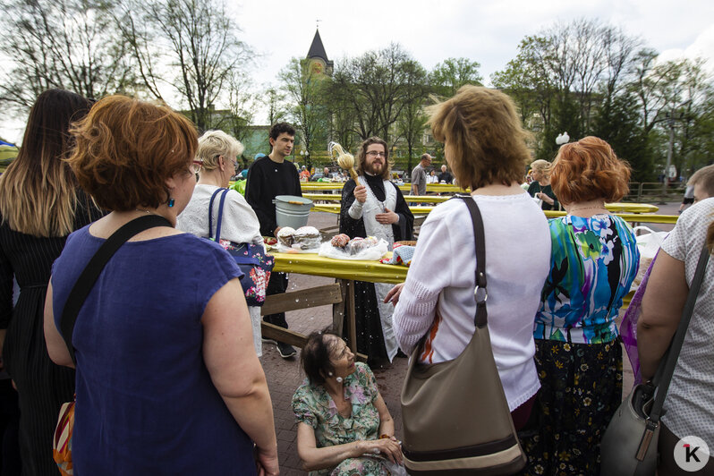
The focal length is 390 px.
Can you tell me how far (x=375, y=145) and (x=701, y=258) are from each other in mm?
2732

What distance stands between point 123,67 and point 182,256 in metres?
26.5

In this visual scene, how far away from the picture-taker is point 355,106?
38.5 meters

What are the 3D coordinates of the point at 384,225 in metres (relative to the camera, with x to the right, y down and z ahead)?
(0.25, -0.12, 3.65)

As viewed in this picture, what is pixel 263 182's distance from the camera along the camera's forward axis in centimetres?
401

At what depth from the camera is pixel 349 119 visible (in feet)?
131

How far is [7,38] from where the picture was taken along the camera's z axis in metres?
18.7

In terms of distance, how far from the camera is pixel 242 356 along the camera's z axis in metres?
0.99

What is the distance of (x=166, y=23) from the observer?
25047mm

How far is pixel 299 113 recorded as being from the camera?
41688mm

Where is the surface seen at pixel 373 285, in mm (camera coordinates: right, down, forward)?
(157, 453, 3701)

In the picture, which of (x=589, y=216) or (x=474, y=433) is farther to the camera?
(x=589, y=216)

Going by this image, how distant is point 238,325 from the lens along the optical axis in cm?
98

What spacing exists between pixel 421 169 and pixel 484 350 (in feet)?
37.4

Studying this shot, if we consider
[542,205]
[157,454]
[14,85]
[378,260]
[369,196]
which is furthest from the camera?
[14,85]

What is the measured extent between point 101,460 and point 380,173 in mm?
3025

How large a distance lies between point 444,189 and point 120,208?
16862mm

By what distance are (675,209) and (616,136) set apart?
25.2ft

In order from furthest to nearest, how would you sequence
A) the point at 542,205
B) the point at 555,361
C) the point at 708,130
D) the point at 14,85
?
the point at 708,130 > the point at 14,85 > the point at 542,205 > the point at 555,361

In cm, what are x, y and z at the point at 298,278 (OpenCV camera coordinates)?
(-103, 71, 684)

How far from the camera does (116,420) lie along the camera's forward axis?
980 millimetres

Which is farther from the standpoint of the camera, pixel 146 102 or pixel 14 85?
pixel 14 85
